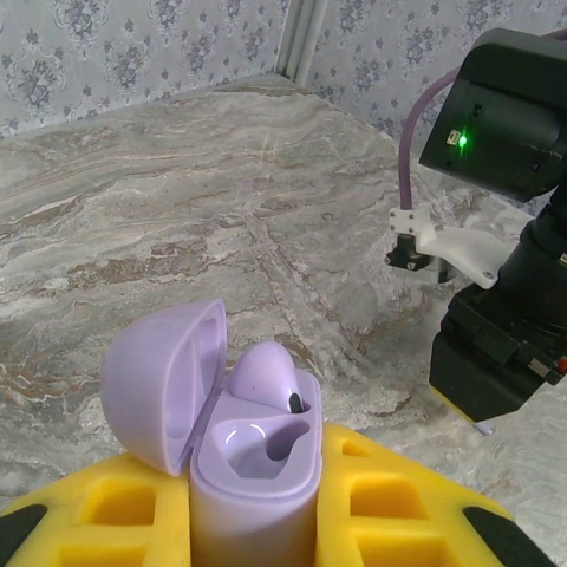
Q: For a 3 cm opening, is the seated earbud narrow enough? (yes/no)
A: yes
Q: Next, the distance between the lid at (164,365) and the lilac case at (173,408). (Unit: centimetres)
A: 0.8
